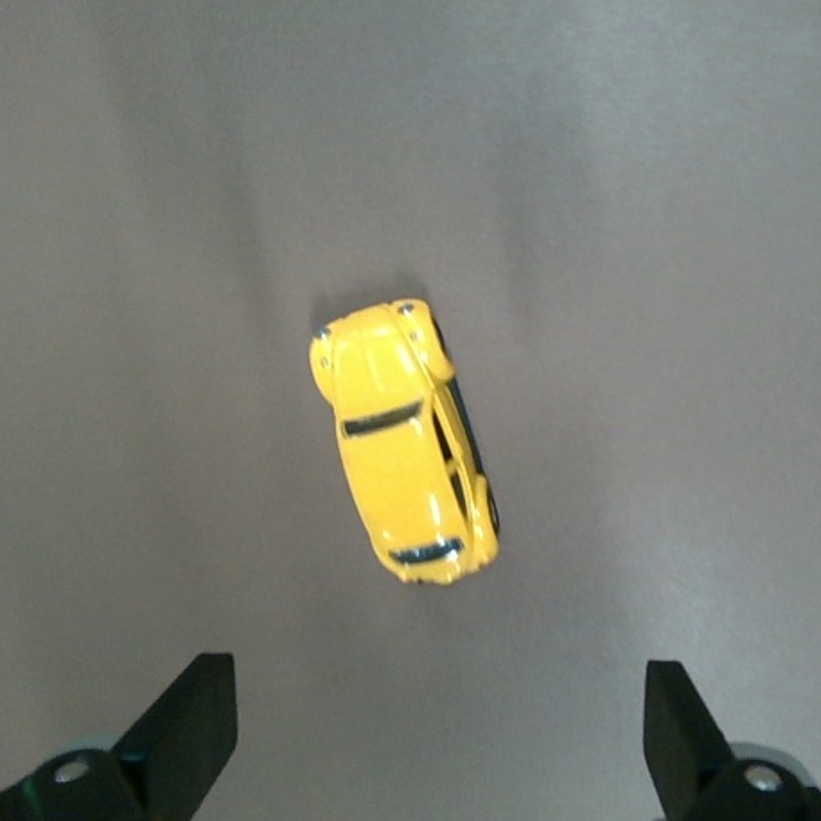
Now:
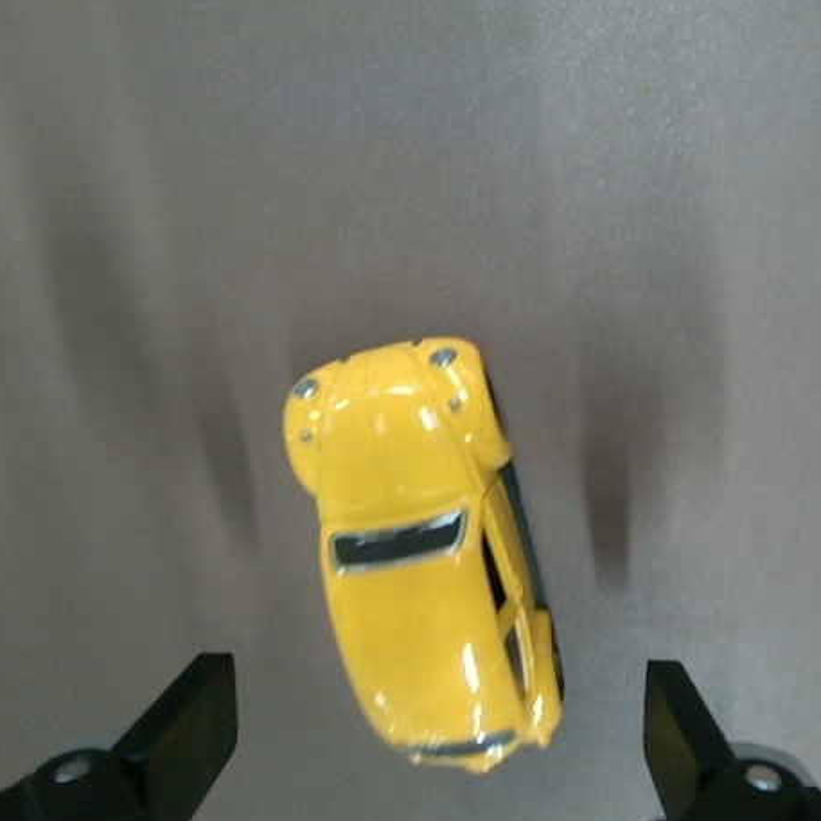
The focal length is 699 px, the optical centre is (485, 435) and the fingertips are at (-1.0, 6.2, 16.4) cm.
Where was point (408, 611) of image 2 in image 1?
[390, 459]
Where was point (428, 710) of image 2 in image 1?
[407, 521]
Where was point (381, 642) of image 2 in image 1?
[375, 479]
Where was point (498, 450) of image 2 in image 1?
[444, 367]
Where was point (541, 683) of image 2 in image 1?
[481, 520]
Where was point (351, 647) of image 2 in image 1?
[357, 484]
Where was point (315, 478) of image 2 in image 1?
[330, 387]
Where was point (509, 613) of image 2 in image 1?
[453, 464]
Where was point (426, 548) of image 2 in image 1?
[399, 421]
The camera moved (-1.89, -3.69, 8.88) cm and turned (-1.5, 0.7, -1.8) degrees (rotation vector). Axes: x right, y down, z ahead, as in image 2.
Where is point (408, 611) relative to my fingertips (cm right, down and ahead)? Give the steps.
In image 1: (390, 459)
Lens distortion: small
With the camera's turn undone = (390, 459) rotated by (1.5, -0.7, 1.8) degrees = (381, 438)
Shift in y = 438 − 611 = -173 px
Pixels from centre = 438 − 435 = 3 px
Depth = (focal length × move down − pixels from centre × move ahead) ÷ shift = (699 × (-3.69) − 3 × 8.88) ÷ (-173) = (-2579.31 − 26.64) ÷ (-173) = -2605.95 ÷ (-173) = 15.1 cm
Right of the camera = (x − centre x) × depth ÷ focal length = (408 − 485) × 15.1 ÷ 699 = -1.7 cm
Down from the camera = (y − centre y) × depth ÷ focal length = (611 − 435) × 15.1 ÷ 699 = 3.8 cm
From the fingertips = (right, down, depth) − fingertips = (-1.7, 3.8, 15.1) − (-1.0, 6.2, 16.4) = (-0.7, -2.4, -1.3) cm
Is that point where the fingertips would close? no
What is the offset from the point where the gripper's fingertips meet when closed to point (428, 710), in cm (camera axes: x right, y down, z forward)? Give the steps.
In image 1: (407, 521)
Lens distortion: small
With the camera's turn undone = (407, 521) rotated by (1.5, -0.7, 1.8) degrees = (396, 500)
Shift in y = 500 − 710 = -210 px
Pixels from centre = 500 − 435 = 65 px
Depth = (focal length × move down − pixels from centre × move ahead) ÷ shift = (699 × (-3.69) − 65 × 8.88) ÷ (-210) = (-2579.31 − 577.2) ÷ (-210) = -3156.51 ÷ (-210) = 15.0 cm
Right of the camera = (x − centre x) × depth ÷ focal length = (428 − 485) × 15.0 ÷ 699 = -1.2 cm
Down from the camera = (y − centre y) × depth ÷ focal length = (710 − 435) × 15.0 ÷ 699 = 5.9 cm
From the fingertips = (right, down, depth) − fingertips = (-1.2, 5.9, 15.0) − (-1.0, 6.2, 16.4) = (-0.2, -0.3, -1.4) cm
Is that point where the fingertips would close? yes
